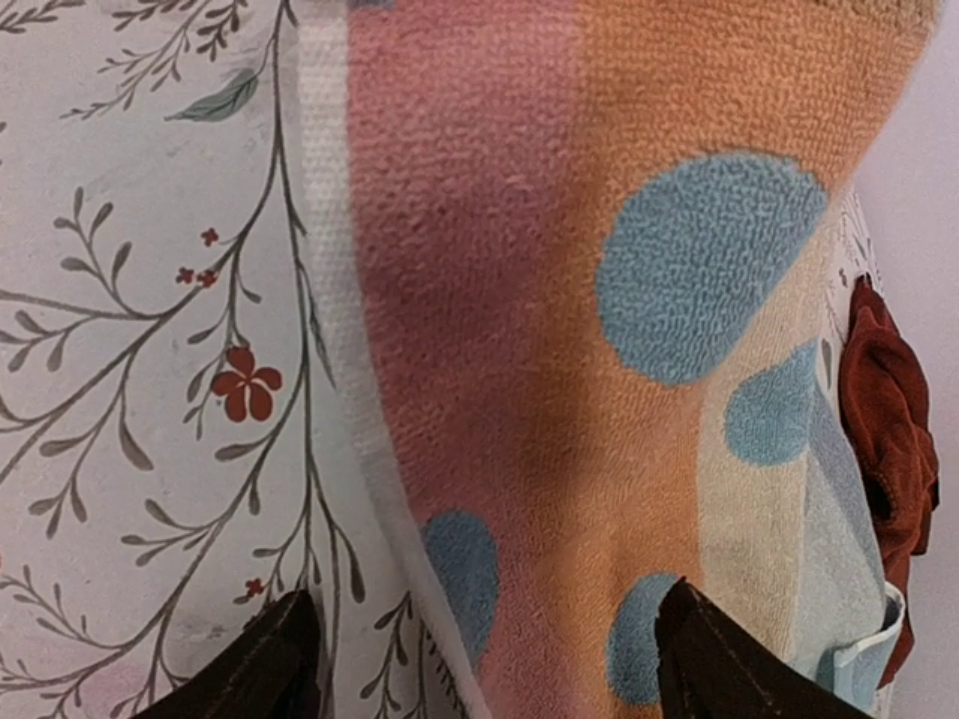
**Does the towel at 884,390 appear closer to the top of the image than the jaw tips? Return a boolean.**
True

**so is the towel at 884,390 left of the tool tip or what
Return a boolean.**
False

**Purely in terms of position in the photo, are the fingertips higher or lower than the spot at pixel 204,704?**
Higher

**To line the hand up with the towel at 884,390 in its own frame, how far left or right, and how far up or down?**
Right 260 millimeters and down 43 millimeters

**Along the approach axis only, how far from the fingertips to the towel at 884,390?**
162 millimeters

